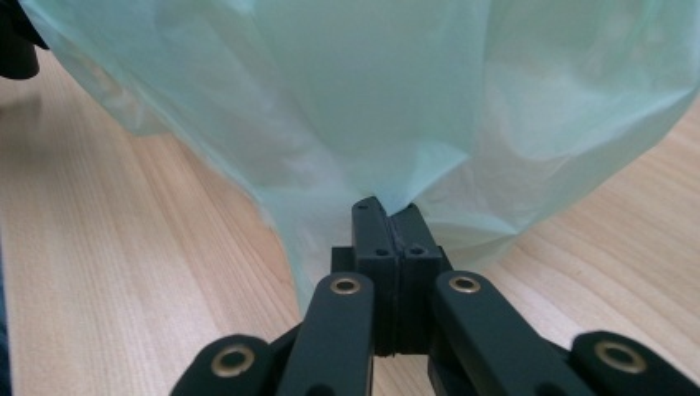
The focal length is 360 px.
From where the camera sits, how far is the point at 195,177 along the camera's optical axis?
0.23m

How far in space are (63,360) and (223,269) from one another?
0.08 meters

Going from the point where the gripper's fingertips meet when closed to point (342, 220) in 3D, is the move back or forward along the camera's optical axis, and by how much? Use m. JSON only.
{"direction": "forward", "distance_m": 0.028}

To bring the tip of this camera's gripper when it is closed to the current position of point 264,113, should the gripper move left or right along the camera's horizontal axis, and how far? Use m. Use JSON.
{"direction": "left", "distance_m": 0.041}

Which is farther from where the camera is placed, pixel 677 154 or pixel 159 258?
pixel 677 154

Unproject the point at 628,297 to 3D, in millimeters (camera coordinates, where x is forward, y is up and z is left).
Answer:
(167, -46, -131)

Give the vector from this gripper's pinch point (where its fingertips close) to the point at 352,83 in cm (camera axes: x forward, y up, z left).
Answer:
(0.0, 4.5, 0.8)

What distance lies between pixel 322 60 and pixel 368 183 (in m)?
0.04

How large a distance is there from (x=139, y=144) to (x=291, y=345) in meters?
0.24

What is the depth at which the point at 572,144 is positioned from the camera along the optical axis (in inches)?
5.29

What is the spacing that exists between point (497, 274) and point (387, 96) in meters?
0.12

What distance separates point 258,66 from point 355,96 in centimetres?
4.1

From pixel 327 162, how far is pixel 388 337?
6.8 cm

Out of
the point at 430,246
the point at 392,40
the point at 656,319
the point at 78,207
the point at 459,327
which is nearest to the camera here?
the point at 459,327

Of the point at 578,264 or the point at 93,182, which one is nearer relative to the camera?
the point at 578,264

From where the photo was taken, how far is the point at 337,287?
0.07 meters

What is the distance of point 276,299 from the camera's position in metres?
0.17

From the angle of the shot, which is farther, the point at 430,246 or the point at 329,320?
the point at 430,246

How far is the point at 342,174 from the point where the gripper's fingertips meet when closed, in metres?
0.03

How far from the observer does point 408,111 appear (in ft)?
0.36

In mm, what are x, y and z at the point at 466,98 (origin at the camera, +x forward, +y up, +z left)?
(105, 30, -35)

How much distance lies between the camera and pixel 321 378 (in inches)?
1.96

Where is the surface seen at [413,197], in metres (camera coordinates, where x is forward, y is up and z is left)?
(0.122, 0.001, -0.022)

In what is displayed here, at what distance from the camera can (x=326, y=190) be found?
13.8 cm

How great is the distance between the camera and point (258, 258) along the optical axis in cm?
18.8

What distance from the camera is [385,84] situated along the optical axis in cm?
10.1

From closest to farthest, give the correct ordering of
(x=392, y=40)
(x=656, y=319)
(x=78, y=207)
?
(x=392, y=40), (x=656, y=319), (x=78, y=207)
